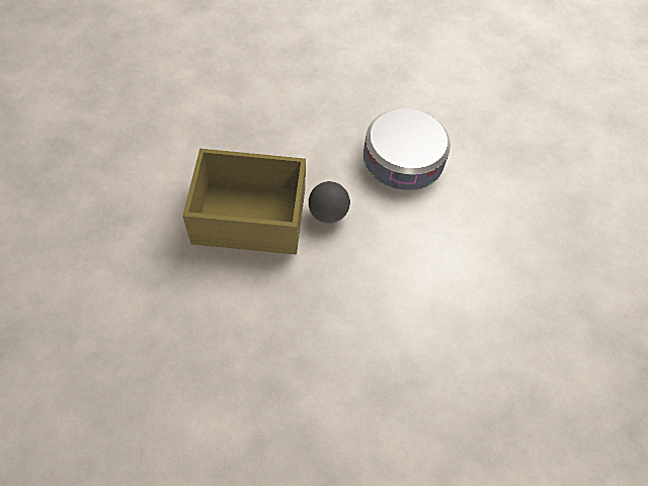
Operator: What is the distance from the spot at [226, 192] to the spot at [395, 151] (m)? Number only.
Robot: 0.171
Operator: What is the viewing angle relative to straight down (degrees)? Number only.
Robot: 31
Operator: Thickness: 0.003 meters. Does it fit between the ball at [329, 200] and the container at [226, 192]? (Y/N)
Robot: Y
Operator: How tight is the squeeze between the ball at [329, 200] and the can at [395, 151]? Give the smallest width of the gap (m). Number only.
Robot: 0.043
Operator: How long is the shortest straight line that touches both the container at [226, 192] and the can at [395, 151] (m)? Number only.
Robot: 0.067
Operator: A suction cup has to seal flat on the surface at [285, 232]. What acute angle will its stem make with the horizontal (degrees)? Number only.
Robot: 0
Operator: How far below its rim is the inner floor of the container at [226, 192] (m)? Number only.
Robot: 0.044
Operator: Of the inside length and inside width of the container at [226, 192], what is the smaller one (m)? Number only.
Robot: 0.067
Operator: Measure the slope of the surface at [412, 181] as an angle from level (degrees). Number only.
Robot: 90
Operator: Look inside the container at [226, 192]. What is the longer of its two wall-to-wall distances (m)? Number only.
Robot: 0.091
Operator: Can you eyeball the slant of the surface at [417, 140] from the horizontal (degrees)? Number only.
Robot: 0
